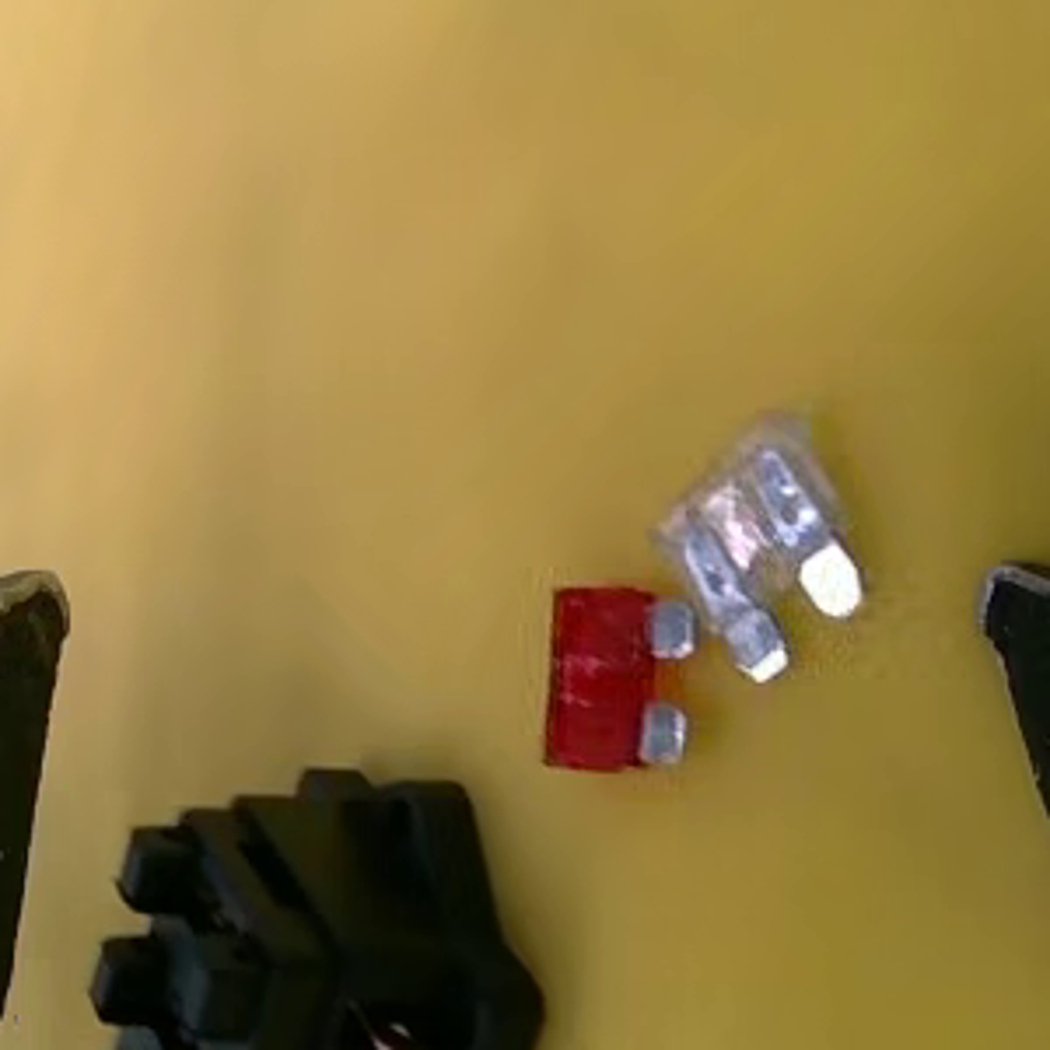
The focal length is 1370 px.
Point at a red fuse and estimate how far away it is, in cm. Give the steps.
Pixel: (610, 722)
Edges: (616, 767), (625, 588)
Apparent size = √((625 − 616)² + (767 − 588)²) = 179 px
Physical size ≈ 1.7 cm
Depth = focal length × physical size / apparent size = 1370 × 1.7 / 179 = 13.0 cm
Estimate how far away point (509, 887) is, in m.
0.154
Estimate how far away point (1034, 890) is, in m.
0.095
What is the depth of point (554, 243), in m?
0.163
